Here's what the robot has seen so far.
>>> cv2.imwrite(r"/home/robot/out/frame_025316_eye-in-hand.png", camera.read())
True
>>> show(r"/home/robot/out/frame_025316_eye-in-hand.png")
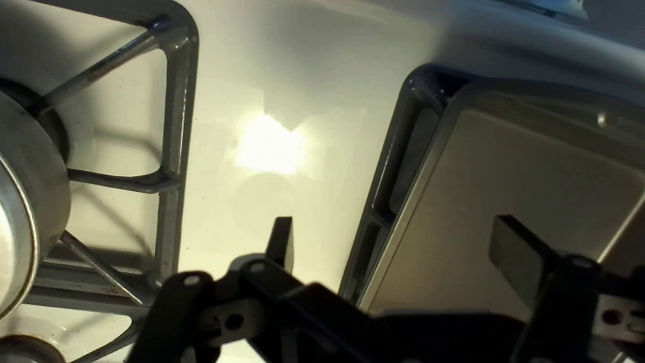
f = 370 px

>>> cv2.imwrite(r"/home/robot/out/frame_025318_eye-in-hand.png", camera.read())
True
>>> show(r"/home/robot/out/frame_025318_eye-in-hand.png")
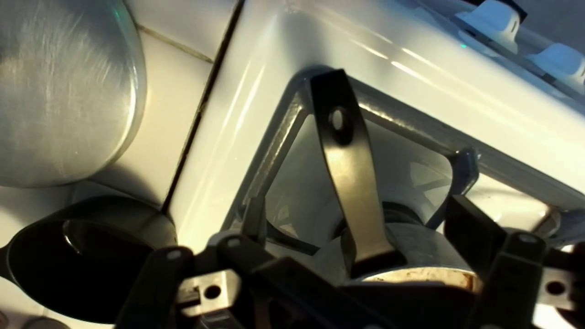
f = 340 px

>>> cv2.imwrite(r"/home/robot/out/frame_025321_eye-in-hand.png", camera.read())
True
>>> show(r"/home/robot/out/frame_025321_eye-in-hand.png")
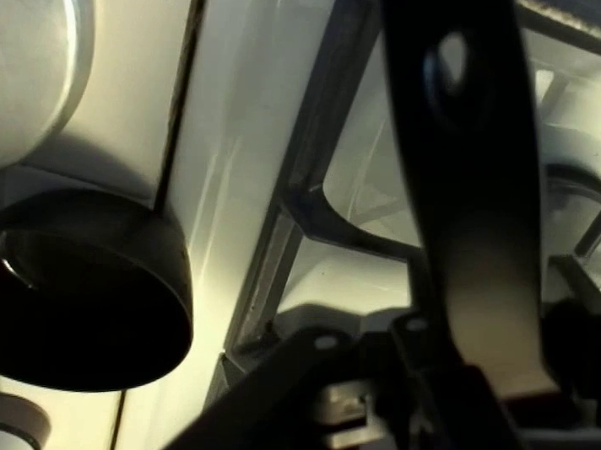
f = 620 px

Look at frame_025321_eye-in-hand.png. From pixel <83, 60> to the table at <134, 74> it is 2.1 centimetres.
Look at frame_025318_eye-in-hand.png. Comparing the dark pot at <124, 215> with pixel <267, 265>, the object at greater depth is the dark pot at <124, 215>.
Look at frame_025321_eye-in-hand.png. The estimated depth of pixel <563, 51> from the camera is 24.2 centimetres.
